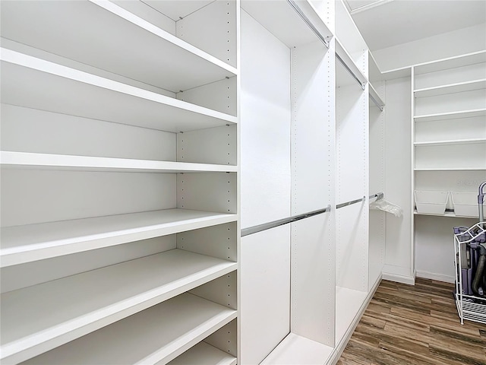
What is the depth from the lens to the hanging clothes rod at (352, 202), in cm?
237.1
